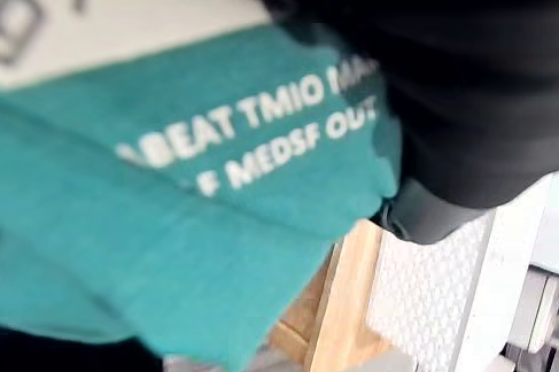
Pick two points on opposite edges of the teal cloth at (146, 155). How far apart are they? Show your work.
True span ≈ 4.8 cm
Edge pixels: (107, 341), (169, 47)
Span in pixels = √((169 - 107)² + (341 - 47)²) = 300 px
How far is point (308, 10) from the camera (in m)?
0.061
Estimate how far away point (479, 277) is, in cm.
38.3
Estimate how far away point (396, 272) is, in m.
0.453
